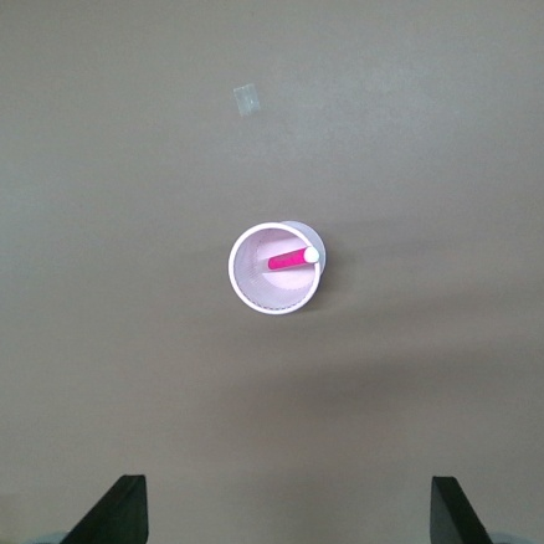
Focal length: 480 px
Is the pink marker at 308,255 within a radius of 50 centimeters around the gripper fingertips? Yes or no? yes
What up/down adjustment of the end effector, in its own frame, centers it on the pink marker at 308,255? up by 8.2 centimeters
